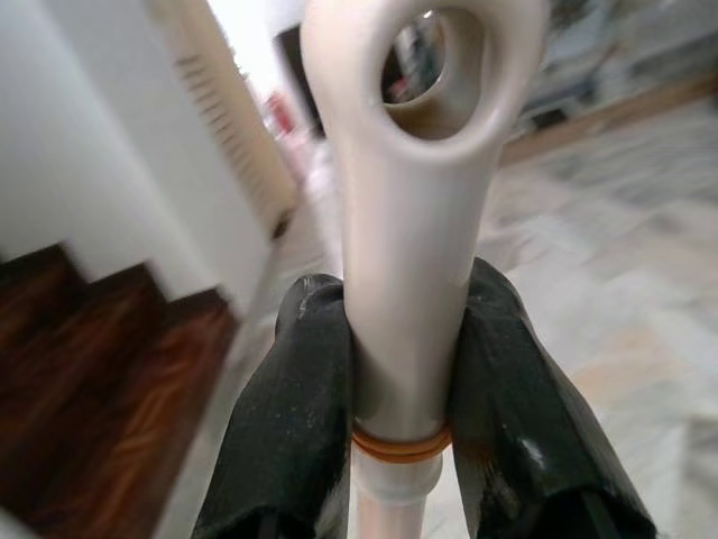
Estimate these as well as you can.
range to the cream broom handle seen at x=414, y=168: 2 inches
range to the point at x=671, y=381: 36 inches
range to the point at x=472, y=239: 3 inches
